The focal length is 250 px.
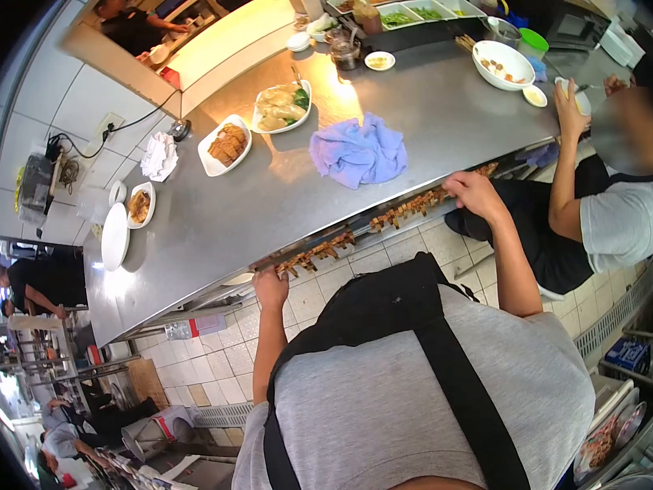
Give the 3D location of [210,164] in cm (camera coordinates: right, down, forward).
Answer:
(-29.6, -20.6, 56.3)

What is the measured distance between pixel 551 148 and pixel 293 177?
0.808 metres

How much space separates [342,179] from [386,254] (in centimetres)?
83.3

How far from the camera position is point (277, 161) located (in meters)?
0.564

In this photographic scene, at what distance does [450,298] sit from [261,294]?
429 millimetres

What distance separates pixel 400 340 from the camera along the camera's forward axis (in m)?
0.216

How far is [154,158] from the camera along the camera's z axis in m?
0.613

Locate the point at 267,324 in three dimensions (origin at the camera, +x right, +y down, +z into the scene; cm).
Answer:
(-12.5, 16.3, 49.4)

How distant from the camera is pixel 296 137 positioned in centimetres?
55.5

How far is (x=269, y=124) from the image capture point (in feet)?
1.724

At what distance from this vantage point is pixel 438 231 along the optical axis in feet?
3.932

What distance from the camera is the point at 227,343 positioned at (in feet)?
4.929

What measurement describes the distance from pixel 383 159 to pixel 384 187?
58 millimetres

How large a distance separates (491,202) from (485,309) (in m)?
0.214

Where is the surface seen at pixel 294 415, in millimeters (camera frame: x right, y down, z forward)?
(-34, 160, 197)

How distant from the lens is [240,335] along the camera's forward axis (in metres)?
1.495

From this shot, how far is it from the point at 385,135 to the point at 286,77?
0.372 m

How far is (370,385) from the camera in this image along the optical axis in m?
0.192
